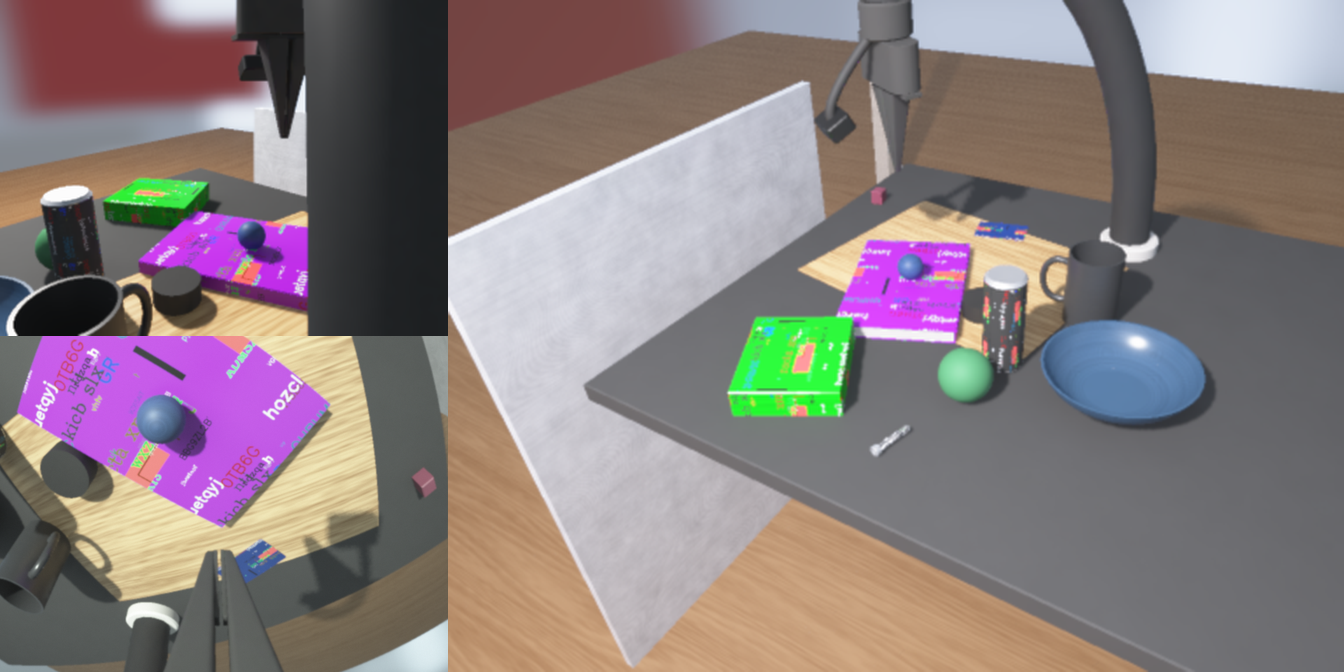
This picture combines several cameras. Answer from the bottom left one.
<question>In the end effector's frame, where vertically is the mug compared with the gripper's line of pointing in centimetres? Leave out the unit. Use signs: + is down.</question>
<answer>+14.5</answer>
<question>Depth to the block at 424,482, please. Answer in centimetres. Leave out the unit.</question>
<answer>26.7</answer>
<question>How far away from the fingertips is the card in centimetres? Leave out the unit.</question>
<answer>27.1</answer>
<question>What's the approach distance from the fingertips to the ball at 161,419 in centimetres? Leave out the unit.</question>
<answer>11.7</answer>
<question>how much left or right till im lined up with the mug
Answer in centimetres. Leave out the unit. Use signs: + is right.</question>
<answer>-21.7</answer>
